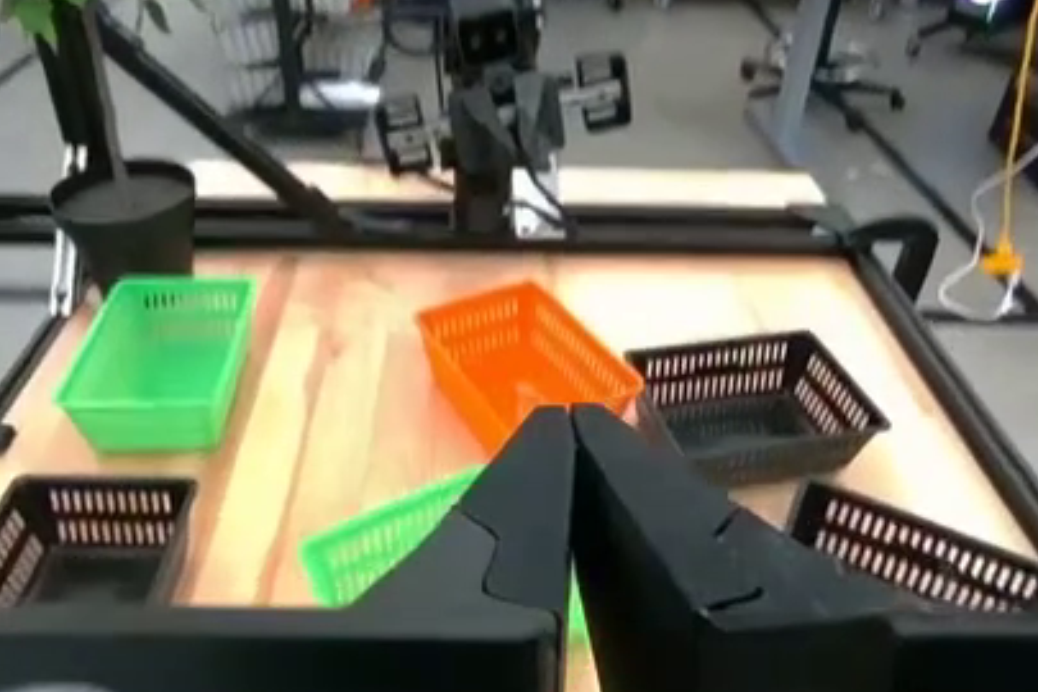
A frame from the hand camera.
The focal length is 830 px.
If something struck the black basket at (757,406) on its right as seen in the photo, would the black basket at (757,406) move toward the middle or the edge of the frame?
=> the middle
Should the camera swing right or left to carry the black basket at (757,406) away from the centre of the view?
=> left
